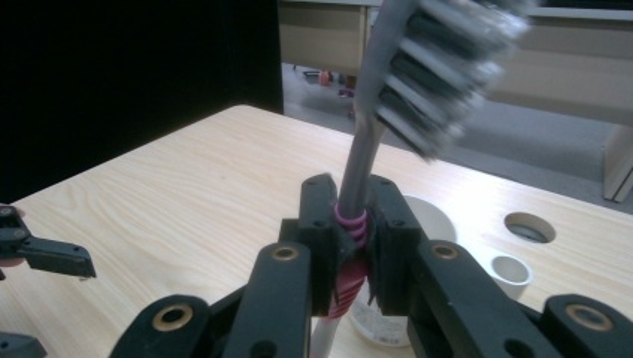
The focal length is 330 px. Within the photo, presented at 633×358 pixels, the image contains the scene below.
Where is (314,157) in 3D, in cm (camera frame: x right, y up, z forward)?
(-0.3, 3.3, 48.5)

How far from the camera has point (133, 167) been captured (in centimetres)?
48.0

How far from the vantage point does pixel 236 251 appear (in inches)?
13.26

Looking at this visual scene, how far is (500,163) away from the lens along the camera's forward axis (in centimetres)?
159.0

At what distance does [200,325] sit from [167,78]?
1.382 meters

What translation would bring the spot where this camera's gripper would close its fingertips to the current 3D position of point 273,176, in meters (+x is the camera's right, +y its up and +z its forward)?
(-0.067, 0.010, 0.334)

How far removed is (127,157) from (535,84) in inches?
56.39

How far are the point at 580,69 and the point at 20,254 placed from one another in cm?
156.6

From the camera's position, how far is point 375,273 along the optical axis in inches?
3.20

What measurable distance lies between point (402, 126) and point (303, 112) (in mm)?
2079

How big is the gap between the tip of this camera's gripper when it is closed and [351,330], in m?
0.191

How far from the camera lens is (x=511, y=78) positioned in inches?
51.51

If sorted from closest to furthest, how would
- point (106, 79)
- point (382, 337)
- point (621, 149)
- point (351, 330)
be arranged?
point (382, 337) → point (351, 330) → point (106, 79) → point (621, 149)

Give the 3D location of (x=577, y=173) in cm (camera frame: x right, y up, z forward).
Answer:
(120.5, 2.5, 148.6)

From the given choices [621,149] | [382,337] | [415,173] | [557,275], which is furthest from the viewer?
[621,149]

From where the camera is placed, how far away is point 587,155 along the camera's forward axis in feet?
5.259

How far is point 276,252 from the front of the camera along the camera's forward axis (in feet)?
0.226

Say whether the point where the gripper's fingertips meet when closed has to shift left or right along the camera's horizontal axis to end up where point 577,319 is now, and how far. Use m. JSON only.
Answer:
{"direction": "right", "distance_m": 0.034}

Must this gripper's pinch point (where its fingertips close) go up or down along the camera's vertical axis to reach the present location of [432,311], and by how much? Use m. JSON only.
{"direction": "down", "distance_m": 0.020}

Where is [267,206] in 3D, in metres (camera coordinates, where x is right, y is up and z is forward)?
(-0.058, -0.033, 0.393)

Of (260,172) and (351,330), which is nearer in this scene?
(351,330)

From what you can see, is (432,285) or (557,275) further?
(557,275)

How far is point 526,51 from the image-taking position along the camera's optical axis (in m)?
1.235

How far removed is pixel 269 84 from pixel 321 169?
1091 mm

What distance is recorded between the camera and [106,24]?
3.377ft

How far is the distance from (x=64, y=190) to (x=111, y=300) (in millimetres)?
235

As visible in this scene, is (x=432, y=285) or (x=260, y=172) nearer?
(x=432, y=285)
